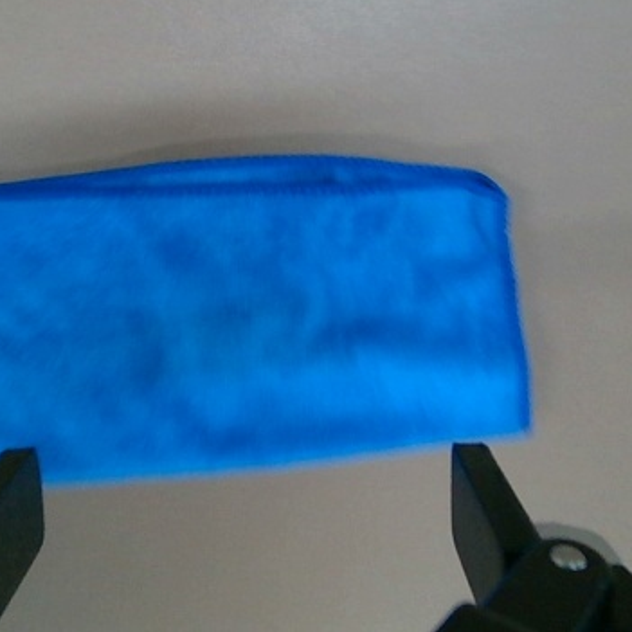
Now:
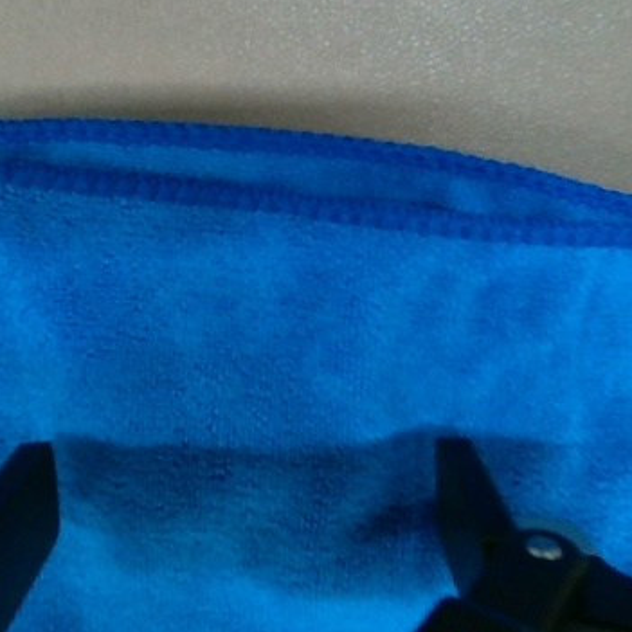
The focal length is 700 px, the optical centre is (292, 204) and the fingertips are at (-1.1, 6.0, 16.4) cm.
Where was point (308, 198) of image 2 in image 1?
[271, 186]
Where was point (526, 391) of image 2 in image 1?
[383, 260]
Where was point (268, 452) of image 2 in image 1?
[268, 303]
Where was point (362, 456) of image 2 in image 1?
[312, 299]
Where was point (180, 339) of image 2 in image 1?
[221, 258]
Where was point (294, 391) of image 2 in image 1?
[276, 274]
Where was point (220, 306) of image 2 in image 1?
[237, 241]
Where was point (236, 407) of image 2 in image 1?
[251, 285]
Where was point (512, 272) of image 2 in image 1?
[367, 207]
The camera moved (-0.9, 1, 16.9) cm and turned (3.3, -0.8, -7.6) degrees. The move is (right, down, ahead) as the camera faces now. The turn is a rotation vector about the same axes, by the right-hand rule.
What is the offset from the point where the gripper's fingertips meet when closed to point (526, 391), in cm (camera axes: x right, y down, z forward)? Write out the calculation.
Match in image 1: (383, 260)
Lens distortion: small
Without the rotation = (383, 260) rotated by (-3.3, 0.8, 7.6) degrees = (383, 313)
Disparity in x = 383 - 526 = -143 px
Pixels from centre = 383 - 292 = 91 px
Depth = (focal length * move right - pixels from centre * move ahead) / disparity = (700 * (-0.9) - 91 * 16.9) / (-143) = (-630 - 1537.9) / (-143) = -2167.9 / (-143) = 15.2 cm
Right of the camera = (x - centre x) * depth / focal length = (526 - 292) * 15.2 / 700 = 5.1 cm
Down from the camera = (y - centre y) * depth / focal length = (391 - 204) * 15.2 / 700 = 4.1 cm
Offset = (right, down, depth) - fingertips = (5.1, 4.1, 15.2) - (-1.1, 6.0, 16.4) = (6.2, -1.9, -1.2) cm
Between the fingers? no
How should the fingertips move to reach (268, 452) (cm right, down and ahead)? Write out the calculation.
Match in image 1: (268, 303)
Lens distortion: small
Without the rotation = (268, 303) rotated by (-3.3, 0.8, 7.6) degrees = (262, 341)
Disparity in y = 341 - 452 = -111 px
Pixels from centre = 341 - 204 = 137 px
Depth = (focal length * move down - pixels from centre * move ahead) / disparity = (700 * 1 - 137 * 16.9) / (-111) = (700 - 2315.3) / (-111) = -1615.3 / (-111) = 14.6 cm
Right of the camera = (x - centre x) * depth / focal length = (268 - 292) * 14.6 / 700 = -0.5 cm
Down from the camera = (y - centre y) * depth / focal length = (452 - 204) * 14.6 / 700 = 5.2 cm
Offset = (right, down, depth) - fingertips = (-0.5, 5.2, 14.6) - (-1.1, 6.0, 16.4) = (0.6, -0.8, -1.8) cm
Between the fingers? yes
